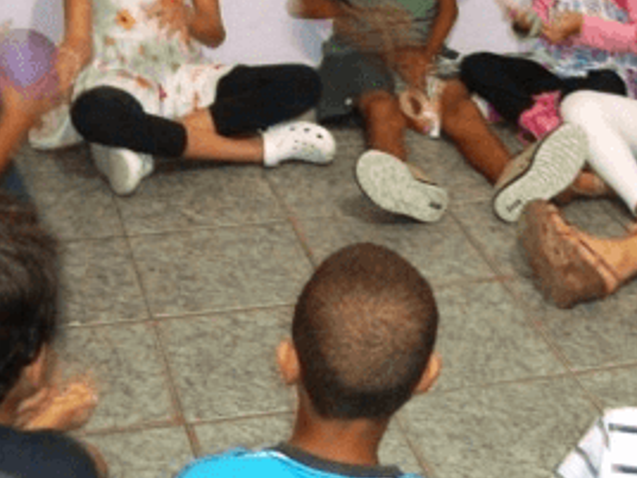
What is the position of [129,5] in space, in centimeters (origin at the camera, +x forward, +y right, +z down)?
(328, -42, -52)

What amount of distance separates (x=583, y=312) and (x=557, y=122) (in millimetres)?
705

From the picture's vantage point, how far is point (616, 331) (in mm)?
2719

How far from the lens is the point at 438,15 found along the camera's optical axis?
3626 millimetres

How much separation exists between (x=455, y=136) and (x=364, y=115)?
22 centimetres

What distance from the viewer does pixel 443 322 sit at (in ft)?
8.91

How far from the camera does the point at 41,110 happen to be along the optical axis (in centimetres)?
289

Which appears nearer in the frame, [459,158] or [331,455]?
[331,455]

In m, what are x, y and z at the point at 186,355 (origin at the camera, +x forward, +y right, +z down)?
(2.58, -0.23, 0.21)

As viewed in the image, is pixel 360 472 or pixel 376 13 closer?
pixel 360 472

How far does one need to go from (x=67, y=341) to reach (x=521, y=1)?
1853 millimetres

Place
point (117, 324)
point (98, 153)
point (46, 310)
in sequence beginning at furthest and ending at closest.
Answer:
point (98, 153) → point (117, 324) → point (46, 310)

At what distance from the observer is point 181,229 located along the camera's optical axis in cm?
307

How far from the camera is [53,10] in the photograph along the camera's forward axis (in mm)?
3618

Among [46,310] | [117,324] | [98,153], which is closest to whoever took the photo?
[46,310]

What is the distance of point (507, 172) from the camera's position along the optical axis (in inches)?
122

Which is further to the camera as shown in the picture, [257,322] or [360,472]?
[257,322]

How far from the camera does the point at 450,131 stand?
3.48 meters

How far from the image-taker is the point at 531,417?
243 centimetres

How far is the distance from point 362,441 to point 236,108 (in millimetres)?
2008

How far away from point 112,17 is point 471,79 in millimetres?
880

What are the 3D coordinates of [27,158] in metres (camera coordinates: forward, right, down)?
(3.38, -0.67, -0.19)

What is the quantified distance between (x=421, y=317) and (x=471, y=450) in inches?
38.7
